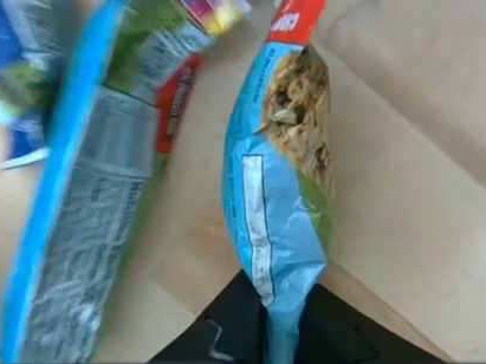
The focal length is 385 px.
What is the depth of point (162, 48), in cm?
8.6
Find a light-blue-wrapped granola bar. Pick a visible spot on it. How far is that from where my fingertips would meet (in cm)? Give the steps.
Where the fingertips would meet: pixel (272, 283), depth ≈ 11.0 cm
Light-blue-wrapped granola bar: pixel (286, 177), depth ≈ 7.6 cm
Forward = object depth - fingertip depth = 7.6 - 11.0 = -3.4 cm
Right of the fingertips ≈ 0.0 cm
Down from the fingertips ≈ -2.7 cm
Distance = √(forward² + right² + down²) = √((-3.4)² + 0.0² + (-2.7)²) = 4.3 cm
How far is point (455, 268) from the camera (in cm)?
11.0
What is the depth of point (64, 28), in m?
0.09
